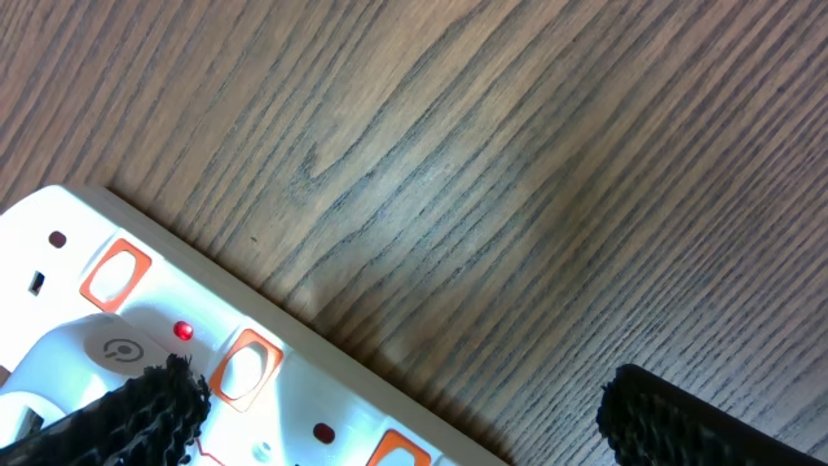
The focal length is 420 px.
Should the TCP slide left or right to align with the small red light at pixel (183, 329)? left
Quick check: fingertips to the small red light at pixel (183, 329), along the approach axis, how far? approximately 3.4 centimetres
